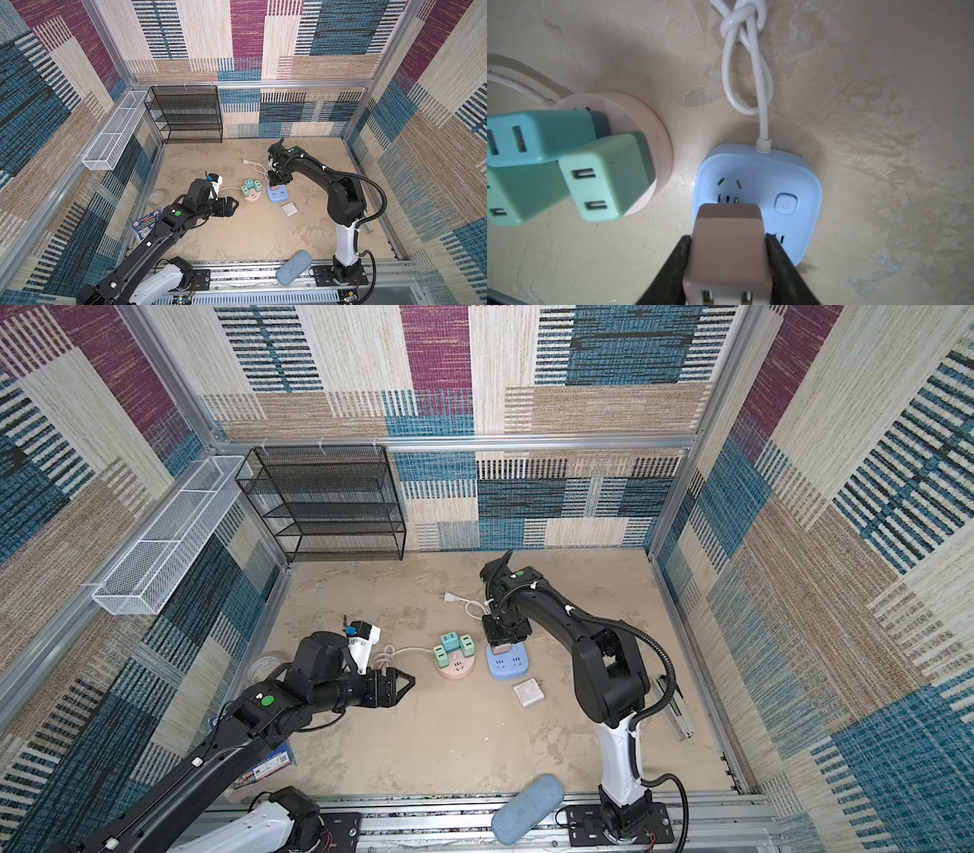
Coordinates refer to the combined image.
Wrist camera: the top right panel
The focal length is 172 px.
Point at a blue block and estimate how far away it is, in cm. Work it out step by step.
Pixel: (750, 163)
Opposite edges: (697, 171), (817, 219)
Apparent size = √((817 - 697)² + (219 - 171)²) = 129 px
Actual size ≈ 9.7 cm
Depth = focal length · actual size / apparent size = 172 · 9.7 / 129 = 12.9 cm
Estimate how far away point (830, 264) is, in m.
0.178
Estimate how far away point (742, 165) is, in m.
0.125
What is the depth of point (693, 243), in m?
0.085
